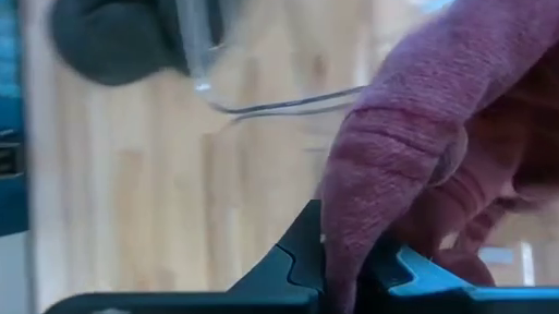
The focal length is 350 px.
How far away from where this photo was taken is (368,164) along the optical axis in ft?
0.24

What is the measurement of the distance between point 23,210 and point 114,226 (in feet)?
0.64

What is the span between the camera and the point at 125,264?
41.1cm

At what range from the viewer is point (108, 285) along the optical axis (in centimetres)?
42.7

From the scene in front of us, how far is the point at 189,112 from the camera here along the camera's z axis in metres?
0.36

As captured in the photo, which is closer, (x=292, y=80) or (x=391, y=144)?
(x=391, y=144)

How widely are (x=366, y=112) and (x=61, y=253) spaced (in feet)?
1.71

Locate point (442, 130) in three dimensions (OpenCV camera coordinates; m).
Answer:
(0.034, -0.006, 0.073)

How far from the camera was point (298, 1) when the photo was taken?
0.29 metres

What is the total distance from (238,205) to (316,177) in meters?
0.08

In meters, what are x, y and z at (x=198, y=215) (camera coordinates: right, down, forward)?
(-0.078, 0.057, 0.352)

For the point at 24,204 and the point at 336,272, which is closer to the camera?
the point at 336,272

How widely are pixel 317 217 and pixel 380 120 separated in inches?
1.17

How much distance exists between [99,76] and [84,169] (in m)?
0.12

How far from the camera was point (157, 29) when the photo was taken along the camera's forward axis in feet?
1.06

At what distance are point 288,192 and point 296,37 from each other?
12.9 cm

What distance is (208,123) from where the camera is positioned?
345mm

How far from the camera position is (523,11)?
0.252ft

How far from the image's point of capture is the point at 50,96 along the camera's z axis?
1.608 feet

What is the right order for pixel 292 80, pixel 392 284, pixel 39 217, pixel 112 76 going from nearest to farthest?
pixel 392 284, pixel 292 80, pixel 112 76, pixel 39 217

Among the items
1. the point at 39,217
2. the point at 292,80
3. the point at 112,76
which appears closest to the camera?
the point at 292,80

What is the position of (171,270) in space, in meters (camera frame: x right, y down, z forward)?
(-0.111, 0.117, 0.372)

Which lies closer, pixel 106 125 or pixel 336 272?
pixel 336 272
